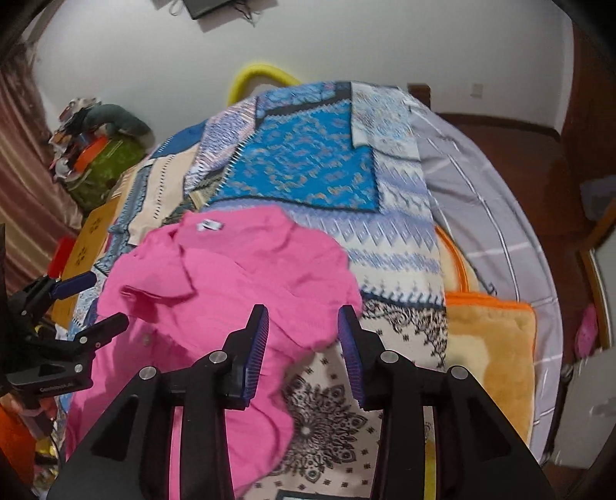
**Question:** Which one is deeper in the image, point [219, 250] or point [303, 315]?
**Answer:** Point [219, 250]

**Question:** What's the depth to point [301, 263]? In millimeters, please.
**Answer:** About 237 mm

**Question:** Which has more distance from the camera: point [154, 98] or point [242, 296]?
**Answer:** Point [154, 98]

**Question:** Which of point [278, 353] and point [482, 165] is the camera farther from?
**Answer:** Point [482, 165]

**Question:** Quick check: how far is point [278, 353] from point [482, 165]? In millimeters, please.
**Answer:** About 408 mm

